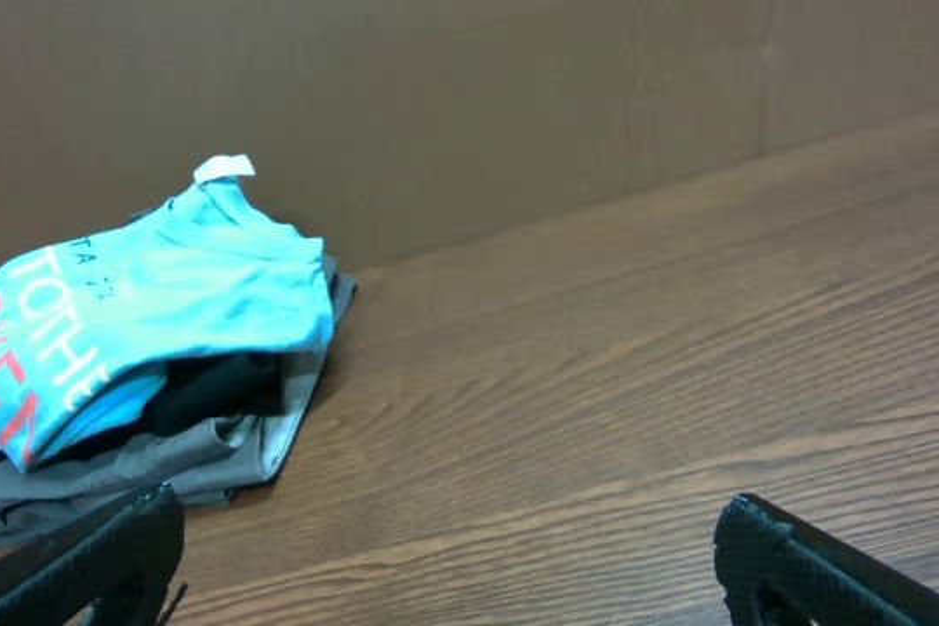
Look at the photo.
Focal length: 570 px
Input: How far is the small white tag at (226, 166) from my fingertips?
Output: That's about 43.6 centimeters.
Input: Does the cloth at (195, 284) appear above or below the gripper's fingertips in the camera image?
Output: In the camera image, the cloth at (195, 284) is above the gripper's fingertips.
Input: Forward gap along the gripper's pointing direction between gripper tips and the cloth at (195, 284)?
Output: Roughly 28.6 centimeters.
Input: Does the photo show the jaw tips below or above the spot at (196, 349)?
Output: The jaw tips appear below the spot at (196, 349) in the photo.
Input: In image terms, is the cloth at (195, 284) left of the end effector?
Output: Yes
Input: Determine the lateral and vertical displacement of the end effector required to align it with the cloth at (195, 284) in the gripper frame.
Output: It's 17.8 centimeters to the left and 7.9 centimeters down.
